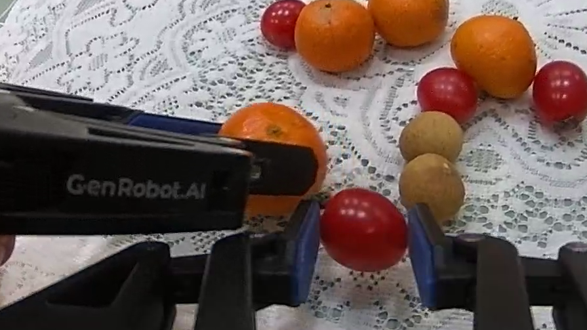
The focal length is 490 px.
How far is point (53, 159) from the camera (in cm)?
8.0
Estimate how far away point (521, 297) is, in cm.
7.2
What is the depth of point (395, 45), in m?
0.292
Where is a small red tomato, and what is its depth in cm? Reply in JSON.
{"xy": [363, 228], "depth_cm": 13.8}
